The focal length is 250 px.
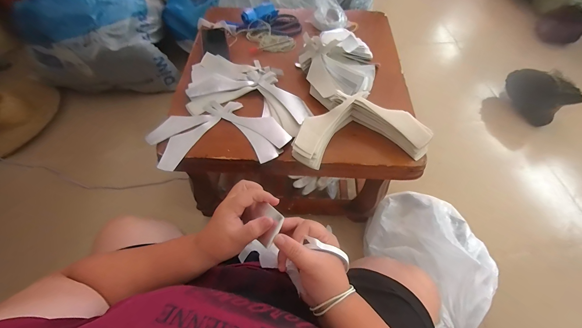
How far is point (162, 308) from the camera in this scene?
247mm

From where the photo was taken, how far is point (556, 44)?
1560 millimetres

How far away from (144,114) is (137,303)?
1147 millimetres

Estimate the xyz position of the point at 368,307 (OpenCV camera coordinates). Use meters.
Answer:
(0.097, 0.178, 0.312)

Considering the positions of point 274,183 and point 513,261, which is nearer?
point 274,183

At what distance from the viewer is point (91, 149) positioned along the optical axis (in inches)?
44.25

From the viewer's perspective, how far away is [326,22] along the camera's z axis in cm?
78.3

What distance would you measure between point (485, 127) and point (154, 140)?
1.462m

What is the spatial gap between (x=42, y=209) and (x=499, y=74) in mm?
2789

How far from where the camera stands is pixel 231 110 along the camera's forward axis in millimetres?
621

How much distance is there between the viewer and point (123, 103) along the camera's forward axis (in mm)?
1164

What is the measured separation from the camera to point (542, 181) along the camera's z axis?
1070mm

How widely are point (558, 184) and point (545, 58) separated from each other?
3.566ft

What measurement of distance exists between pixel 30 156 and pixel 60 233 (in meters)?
0.338

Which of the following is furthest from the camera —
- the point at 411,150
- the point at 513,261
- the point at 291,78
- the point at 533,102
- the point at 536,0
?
the point at 536,0

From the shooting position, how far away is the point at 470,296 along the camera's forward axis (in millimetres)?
691

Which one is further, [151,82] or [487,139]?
[487,139]

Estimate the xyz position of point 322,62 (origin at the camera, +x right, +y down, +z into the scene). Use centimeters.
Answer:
(8.2, -26.2, 65.2)

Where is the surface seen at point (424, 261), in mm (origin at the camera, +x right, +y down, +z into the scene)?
(384, 280, 723)

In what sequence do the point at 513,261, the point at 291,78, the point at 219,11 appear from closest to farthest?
the point at 291,78
the point at 219,11
the point at 513,261

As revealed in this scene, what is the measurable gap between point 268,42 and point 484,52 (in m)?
2.009

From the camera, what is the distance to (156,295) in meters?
0.263
